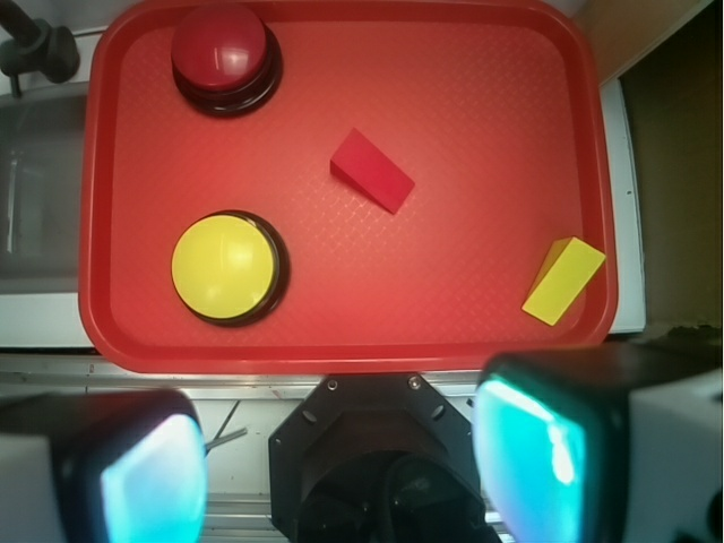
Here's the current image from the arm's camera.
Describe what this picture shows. A red tray holds a red button, a yellow button, a red block and a yellow block, with the gripper's glowing blue-green fingertips in the foreground.
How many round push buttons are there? Two buttons
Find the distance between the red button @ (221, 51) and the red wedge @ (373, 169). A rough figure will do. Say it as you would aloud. fourteen centimetres
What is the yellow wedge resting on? The yellow wedge is on the red tray, next to its right edge.
